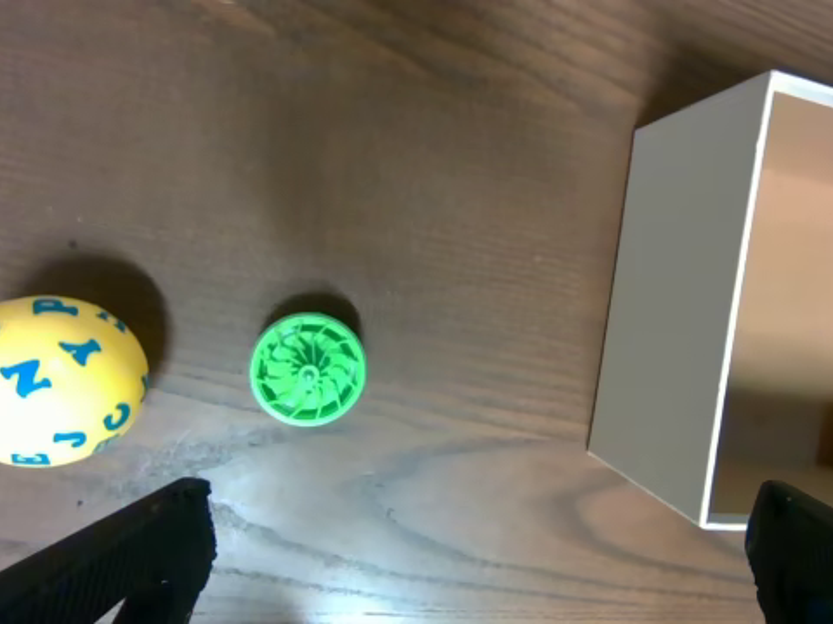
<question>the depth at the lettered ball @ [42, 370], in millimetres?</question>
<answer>From the viewpoint of this photo, the lettered ball @ [42, 370] is 193 mm away.</answer>
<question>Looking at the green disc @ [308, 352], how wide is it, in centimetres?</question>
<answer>Side to side, the width of the green disc @ [308, 352] is about 5.0 cm.</answer>
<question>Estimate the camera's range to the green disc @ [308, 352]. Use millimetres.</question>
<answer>The range from the camera to the green disc @ [308, 352] is 253 mm.</answer>
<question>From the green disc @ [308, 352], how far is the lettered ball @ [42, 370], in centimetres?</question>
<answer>From the green disc @ [308, 352] to the lettered ball @ [42, 370] it is 9.6 cm.</answer>
